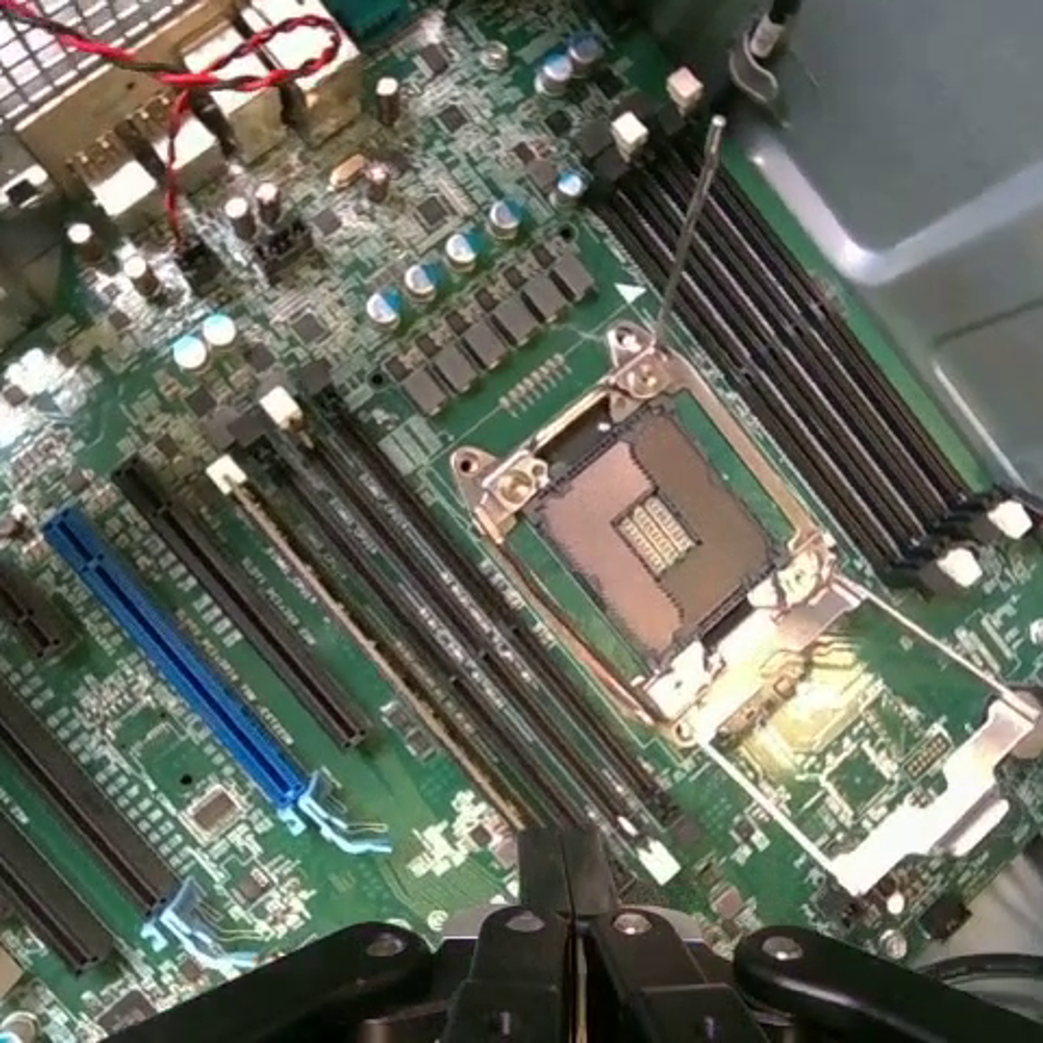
Q1. To pick up the open CPU socket at (x=652, y=531), how wide is it across?
A1. 10.0 centimeters.

Q2. How far is the open CPU socket at (x=652, y=531) from where the picture was taken?
A2. 23.5 centimeters.

